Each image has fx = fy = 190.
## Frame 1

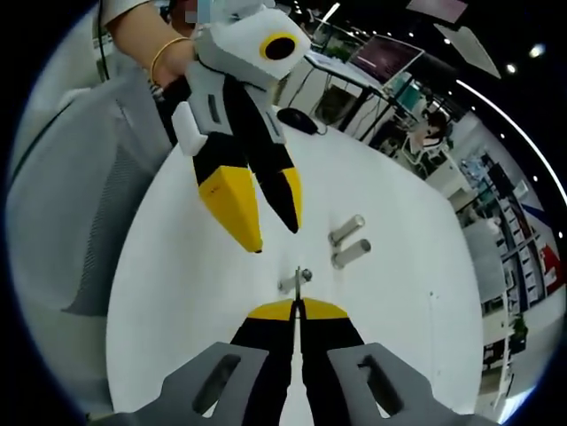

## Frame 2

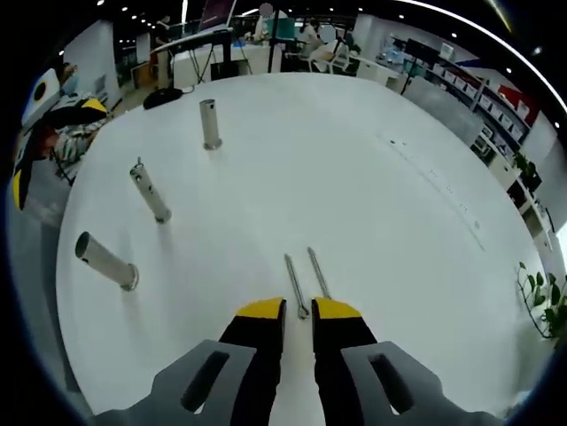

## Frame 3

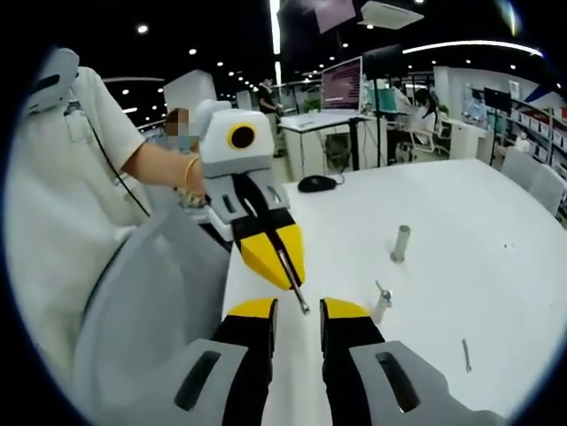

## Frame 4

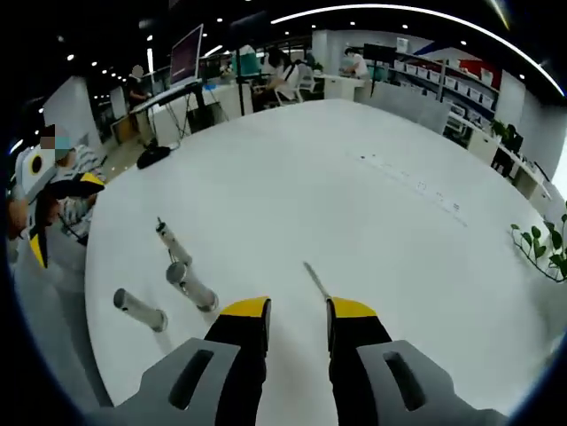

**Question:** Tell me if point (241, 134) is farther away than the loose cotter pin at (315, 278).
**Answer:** yes

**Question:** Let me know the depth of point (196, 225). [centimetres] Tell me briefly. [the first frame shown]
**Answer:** Roughly 21.9 centimetres.

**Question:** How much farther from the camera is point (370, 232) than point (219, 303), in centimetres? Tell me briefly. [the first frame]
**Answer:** Around 16.1 centimetres, I think.

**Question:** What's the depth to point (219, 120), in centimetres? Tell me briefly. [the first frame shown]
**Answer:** Looks like 9.0 centimetres.

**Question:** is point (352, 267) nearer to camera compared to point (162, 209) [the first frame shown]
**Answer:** no

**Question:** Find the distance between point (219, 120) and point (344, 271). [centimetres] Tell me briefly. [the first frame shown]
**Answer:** The distance is about 25.8 centimetres.

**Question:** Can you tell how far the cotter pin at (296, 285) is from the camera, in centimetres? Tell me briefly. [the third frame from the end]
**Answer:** Roughly 13.6 centimetres.

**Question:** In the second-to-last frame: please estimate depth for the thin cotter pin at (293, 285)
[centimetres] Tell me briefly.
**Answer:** It's 12.7 centimetres away.

